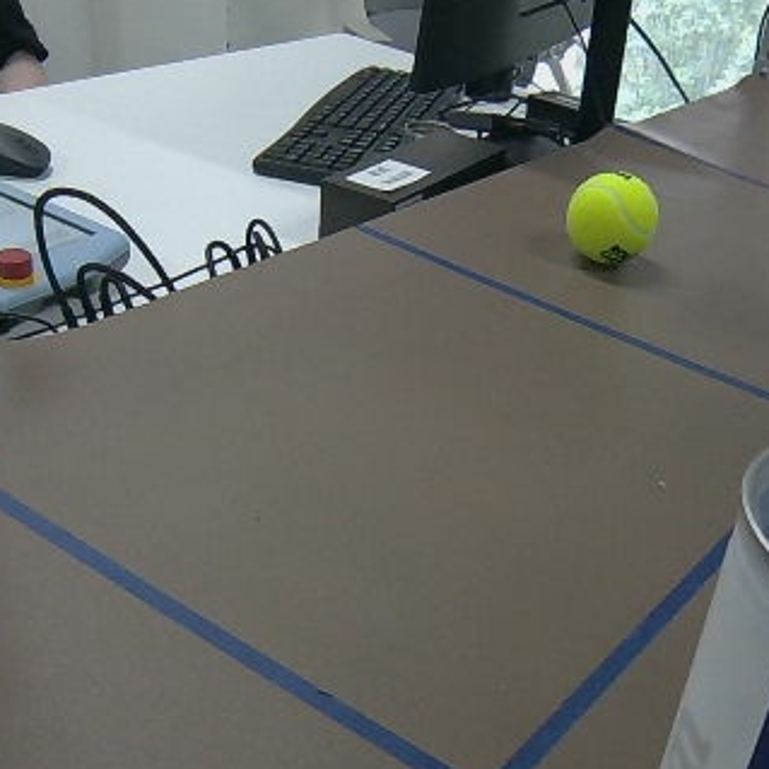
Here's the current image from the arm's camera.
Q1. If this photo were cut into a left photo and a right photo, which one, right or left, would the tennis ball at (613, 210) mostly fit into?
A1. right

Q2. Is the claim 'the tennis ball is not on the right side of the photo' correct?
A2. no

